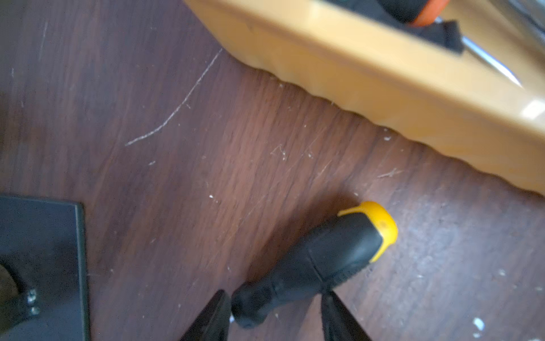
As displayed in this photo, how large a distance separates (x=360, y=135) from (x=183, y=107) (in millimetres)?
98

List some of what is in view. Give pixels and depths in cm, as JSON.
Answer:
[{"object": "screwdriver", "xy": [333, 254], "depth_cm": 8.1}]

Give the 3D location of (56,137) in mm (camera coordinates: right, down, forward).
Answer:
(-142, -29, 125)

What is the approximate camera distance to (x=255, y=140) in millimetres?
105

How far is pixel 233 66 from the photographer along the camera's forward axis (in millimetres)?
104

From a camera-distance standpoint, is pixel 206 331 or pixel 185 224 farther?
pixel 185 224

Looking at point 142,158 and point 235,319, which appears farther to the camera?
point 142,158

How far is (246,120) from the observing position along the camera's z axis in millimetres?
105

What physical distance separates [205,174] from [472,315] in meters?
0.15

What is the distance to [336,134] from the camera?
98 millimetres

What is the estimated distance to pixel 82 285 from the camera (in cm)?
12.9

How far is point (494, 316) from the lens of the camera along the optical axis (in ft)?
0.30

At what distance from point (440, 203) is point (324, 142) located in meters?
0.06

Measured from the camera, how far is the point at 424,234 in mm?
95

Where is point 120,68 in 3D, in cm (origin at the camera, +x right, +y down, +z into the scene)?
(-9.1, -6.5, 11.4)

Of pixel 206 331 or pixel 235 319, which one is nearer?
pixel 206 331

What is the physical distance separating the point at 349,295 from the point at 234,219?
0.07 meters

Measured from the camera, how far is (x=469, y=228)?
0.09m
